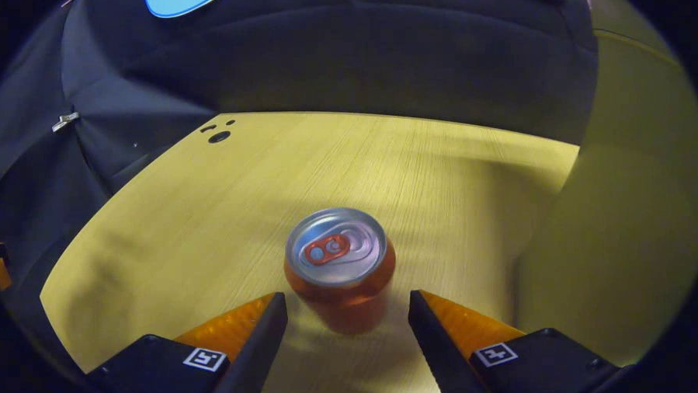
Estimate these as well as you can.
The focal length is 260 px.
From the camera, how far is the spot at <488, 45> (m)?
0.26 meters

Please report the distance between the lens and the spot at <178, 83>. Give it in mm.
464 millimeters

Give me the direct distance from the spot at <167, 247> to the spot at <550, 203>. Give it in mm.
531 millimeters

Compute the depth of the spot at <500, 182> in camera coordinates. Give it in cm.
31 centimeters

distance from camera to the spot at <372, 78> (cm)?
39 centimeters

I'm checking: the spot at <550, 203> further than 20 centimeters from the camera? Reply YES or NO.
YES

